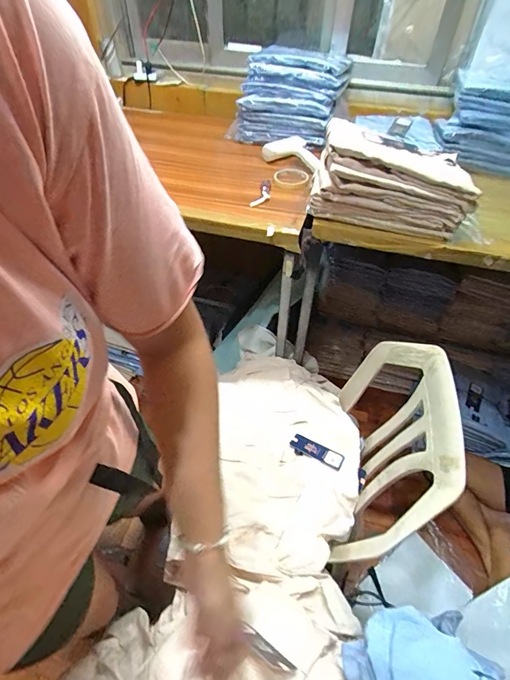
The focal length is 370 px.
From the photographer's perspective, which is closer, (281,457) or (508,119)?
(281,457)

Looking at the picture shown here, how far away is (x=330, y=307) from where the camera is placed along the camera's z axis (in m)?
1.381

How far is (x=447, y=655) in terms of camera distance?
0.387 meters

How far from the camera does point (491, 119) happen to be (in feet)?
3.081

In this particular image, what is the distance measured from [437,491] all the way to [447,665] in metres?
0.204

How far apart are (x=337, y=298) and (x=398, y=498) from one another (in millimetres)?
686

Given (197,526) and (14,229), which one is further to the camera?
(197,526)

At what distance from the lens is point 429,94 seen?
1.110m

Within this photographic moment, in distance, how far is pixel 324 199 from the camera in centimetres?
71.2

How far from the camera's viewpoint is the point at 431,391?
2.132ft

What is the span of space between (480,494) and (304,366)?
2.433ft

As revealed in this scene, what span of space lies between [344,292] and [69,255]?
1172mm

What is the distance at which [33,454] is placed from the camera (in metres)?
0.223

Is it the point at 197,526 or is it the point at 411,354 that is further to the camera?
the point at 411,354

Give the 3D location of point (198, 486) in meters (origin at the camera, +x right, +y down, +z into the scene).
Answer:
(-0.053, 0.138, 0.349)

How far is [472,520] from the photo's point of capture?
3.922ft

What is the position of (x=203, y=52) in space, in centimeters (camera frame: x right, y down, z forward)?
(-16.0, -89.9, 115.7)

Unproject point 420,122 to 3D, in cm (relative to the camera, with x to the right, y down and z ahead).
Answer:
(47.5, -62.5, 106.3)

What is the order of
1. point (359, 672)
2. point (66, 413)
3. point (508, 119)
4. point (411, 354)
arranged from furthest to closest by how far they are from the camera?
point (508, 119) → point (411, 354) → point (359, 672) → point (66, 413)

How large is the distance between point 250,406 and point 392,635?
1.911ft

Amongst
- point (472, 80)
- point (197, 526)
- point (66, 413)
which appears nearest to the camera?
point (66, 413)

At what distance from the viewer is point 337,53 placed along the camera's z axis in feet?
3.629

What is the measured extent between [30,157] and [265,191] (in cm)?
74.6
